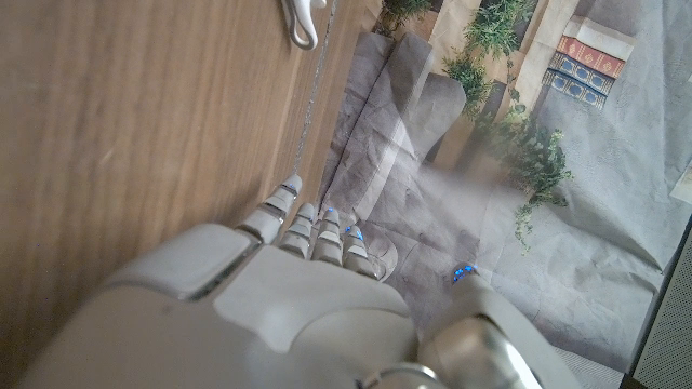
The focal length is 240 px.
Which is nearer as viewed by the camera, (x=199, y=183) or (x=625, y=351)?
(x=199, y=183)

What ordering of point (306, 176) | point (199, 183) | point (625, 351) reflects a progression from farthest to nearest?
1. point (625, 351)
2. point (306, 176)
3. point (199, 183)

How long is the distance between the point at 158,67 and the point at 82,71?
24 mm

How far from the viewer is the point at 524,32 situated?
0.50 meters

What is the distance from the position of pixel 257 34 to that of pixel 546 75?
0.61 metres

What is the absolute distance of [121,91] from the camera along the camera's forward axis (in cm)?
7.6

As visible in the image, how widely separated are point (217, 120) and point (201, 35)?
36 millimetres

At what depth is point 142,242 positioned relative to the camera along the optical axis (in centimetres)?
9.9

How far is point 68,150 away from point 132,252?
0.144 feet

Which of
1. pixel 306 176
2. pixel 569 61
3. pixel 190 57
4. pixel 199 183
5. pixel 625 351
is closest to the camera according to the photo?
pixel 190 57

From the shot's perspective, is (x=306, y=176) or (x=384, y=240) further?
(x=384, y=240)

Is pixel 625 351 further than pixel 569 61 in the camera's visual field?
Yes

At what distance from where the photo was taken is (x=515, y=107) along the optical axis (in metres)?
0.51

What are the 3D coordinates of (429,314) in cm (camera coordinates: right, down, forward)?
(18.5, 24.1, 56.3)

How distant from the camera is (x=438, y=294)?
0.56 metres

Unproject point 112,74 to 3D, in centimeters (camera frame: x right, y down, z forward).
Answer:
(-7.0, -3.5, 7.2)

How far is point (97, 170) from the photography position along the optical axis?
7.5 cm

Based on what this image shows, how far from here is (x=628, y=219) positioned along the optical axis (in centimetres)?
53.9

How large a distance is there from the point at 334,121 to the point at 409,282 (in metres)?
0.37

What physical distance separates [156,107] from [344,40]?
37.3cm

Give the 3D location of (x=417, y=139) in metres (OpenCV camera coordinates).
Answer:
(0.158, -0.136, 0.562)

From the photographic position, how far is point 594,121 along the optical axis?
51.8 centimetres

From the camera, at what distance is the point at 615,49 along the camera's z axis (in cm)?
49.9
